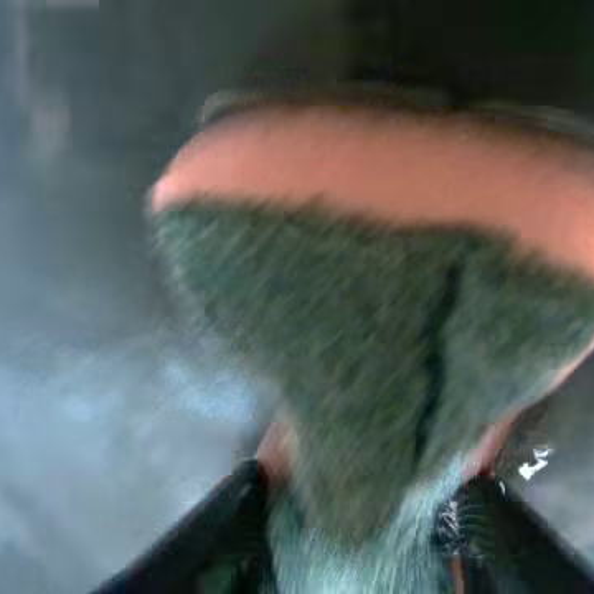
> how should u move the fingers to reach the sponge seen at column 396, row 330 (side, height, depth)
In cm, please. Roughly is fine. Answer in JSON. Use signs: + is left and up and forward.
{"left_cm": 0, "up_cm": 4, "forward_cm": -1}
